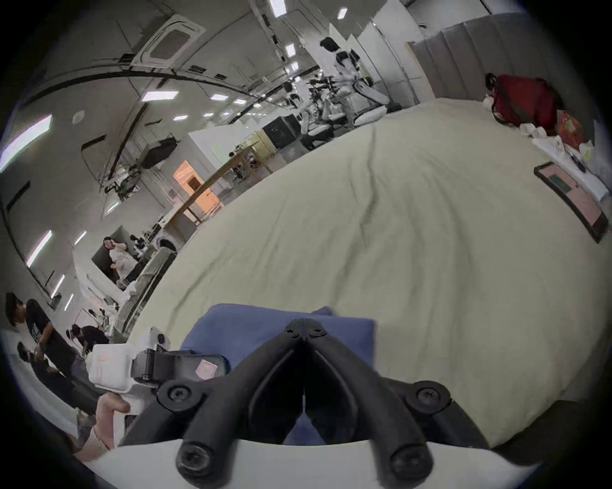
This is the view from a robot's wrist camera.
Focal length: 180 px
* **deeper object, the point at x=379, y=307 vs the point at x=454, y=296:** the point at x=379, y=307
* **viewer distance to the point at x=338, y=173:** 18.1 inches
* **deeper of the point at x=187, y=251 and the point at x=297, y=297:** the point at x=187, y=251
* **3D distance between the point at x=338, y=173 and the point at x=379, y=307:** 15.5 inches
